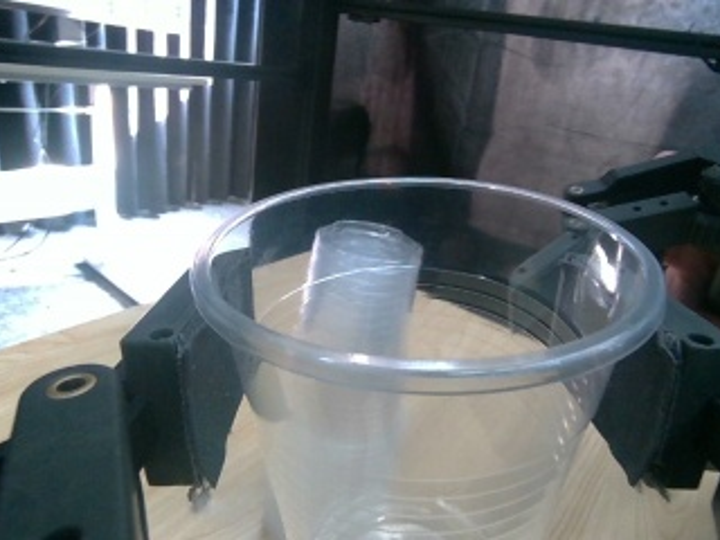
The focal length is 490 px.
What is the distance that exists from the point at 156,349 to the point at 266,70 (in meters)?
1.412

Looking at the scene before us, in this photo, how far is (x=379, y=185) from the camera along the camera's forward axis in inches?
5.31

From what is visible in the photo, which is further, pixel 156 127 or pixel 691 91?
pixel 156 127

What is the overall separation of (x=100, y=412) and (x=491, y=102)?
1.391m

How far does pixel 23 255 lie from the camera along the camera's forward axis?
5.821 ft

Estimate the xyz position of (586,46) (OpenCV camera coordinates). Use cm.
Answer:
(54.3, -53.7, 116.6)

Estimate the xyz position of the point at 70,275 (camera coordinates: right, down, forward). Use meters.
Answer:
(-1.014, 0.020, 1.705)

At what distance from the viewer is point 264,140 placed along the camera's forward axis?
1.468 metres

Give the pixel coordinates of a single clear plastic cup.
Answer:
(424, 451)

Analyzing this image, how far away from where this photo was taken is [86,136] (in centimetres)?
185.5

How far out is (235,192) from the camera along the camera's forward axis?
2.632 meters

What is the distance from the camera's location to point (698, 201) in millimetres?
197

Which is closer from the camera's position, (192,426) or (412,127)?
(192,426)

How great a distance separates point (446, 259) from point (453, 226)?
1.1cm

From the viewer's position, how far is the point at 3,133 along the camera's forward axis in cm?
167.3

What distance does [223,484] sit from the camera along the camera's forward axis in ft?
1.024

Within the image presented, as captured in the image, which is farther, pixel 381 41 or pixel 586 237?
pixel 381 41

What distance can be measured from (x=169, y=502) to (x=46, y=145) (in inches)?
74.93
